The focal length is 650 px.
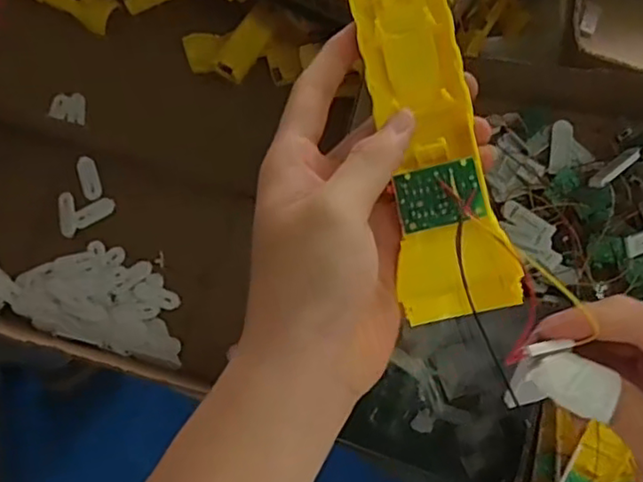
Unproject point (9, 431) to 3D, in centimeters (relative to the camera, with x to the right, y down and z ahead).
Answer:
(-64.0, 39.7, 138.6)

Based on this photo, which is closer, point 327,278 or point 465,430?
point 327,278

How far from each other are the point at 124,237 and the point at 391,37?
0.522 metres

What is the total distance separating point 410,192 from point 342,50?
0.232 ft

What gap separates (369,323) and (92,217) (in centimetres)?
56.5

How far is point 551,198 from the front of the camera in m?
0.624

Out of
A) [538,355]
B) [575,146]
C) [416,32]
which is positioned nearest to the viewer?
[538,355]

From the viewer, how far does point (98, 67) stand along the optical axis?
2.765 feet

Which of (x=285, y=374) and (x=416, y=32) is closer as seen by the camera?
(x=285, y=374)

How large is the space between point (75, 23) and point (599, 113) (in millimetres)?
651

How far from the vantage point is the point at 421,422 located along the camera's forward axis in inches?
25.92

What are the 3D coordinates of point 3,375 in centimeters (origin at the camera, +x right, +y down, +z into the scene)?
(-64.4, 27.8, 137.5)

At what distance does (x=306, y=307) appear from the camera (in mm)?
231

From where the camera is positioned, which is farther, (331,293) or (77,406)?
(77,406)

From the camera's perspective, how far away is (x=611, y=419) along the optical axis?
10.10 inches

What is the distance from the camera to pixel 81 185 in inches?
29.84

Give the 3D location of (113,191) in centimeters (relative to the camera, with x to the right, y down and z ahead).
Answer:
(-23.0, -5.4, 75.3)

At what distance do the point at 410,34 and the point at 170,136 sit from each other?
0.526 meters

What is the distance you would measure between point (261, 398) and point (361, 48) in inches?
6.12

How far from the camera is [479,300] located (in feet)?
0.853

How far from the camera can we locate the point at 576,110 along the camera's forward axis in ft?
2.055

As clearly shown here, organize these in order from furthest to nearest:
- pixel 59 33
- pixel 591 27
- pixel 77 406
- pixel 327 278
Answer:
1. pixel 77 406
2. pixel 59 33
3. pixel 591 27
4. pixel 327 278

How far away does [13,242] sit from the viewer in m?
0.750
